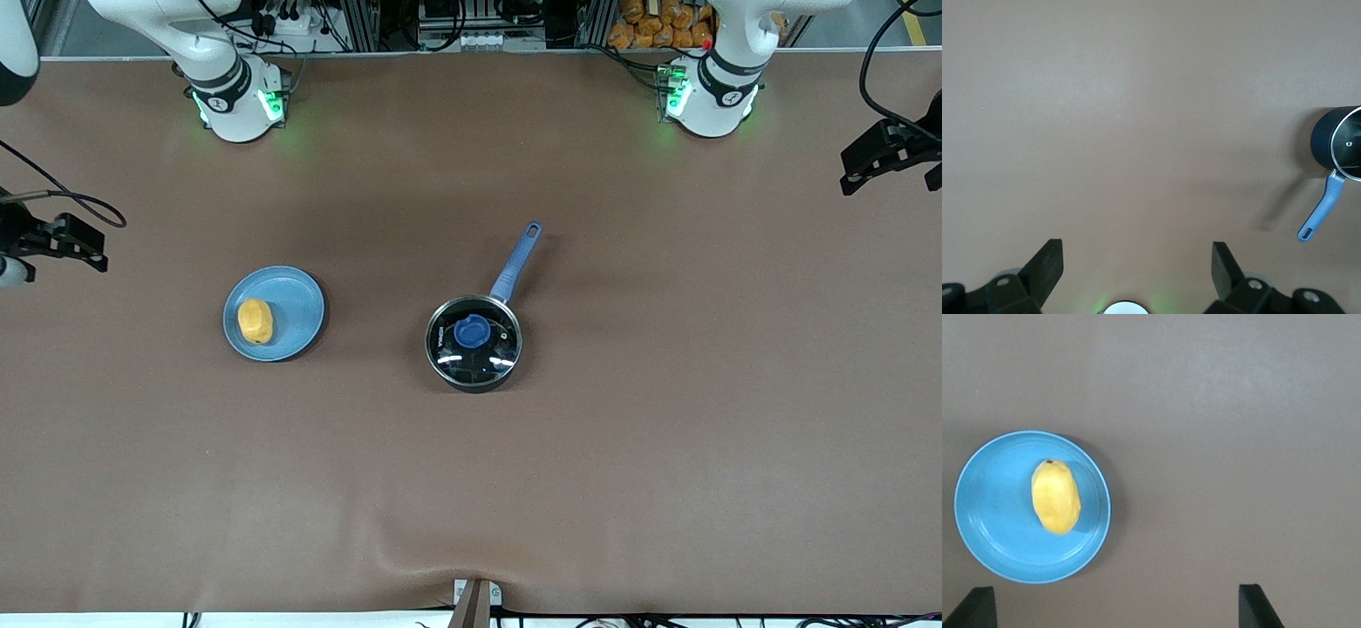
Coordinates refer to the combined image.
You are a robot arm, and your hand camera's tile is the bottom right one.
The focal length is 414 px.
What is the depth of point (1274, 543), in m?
0.545
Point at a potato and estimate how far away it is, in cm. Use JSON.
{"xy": [1054, 496], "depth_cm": 47.5}
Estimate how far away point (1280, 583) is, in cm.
55.1
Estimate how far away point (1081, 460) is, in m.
0.522
